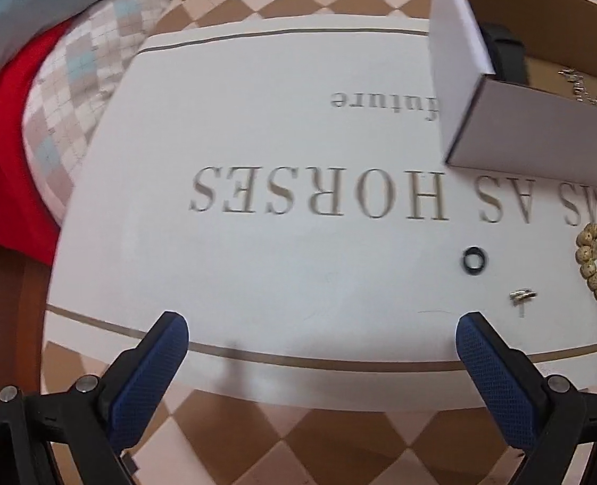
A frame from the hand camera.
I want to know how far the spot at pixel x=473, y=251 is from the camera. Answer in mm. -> 149 mm.
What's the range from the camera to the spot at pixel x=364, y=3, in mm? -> Depth: 217 mm.
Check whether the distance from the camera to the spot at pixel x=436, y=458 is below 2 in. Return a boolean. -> false
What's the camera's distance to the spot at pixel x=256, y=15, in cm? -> 23.0 cm from the camera.
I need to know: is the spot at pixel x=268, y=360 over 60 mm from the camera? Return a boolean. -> true
